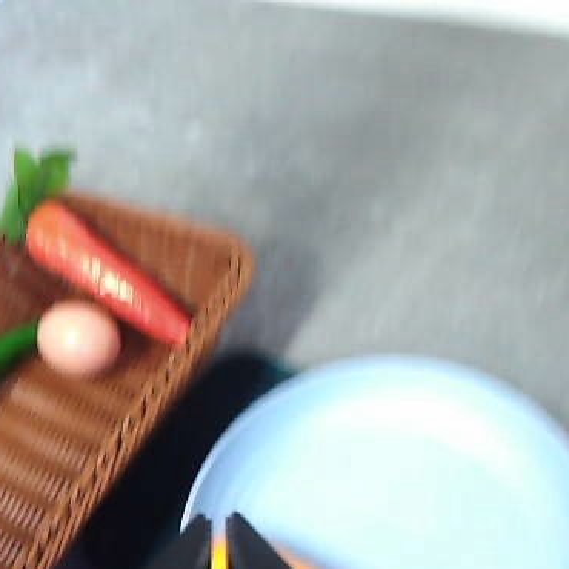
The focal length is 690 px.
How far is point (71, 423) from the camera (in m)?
0.439
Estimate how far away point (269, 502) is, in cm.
38.0
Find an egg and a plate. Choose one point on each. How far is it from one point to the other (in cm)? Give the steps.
Egg: pixel (77, 337), depth ≈ 42.9 cm
Plate: pixel (406, 472), depth ≈ 36.8 cm
Difference in the image plane ≈ 20.1 cm
Depth difference = 42.9 - 36.8 = 6.1 cm
Total distance = sqrt(difference in the image plane^2 + depth difference^2) = sqrt(20.1^2 + 6.1^2) = 21.0 cm
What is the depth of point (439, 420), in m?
0.372
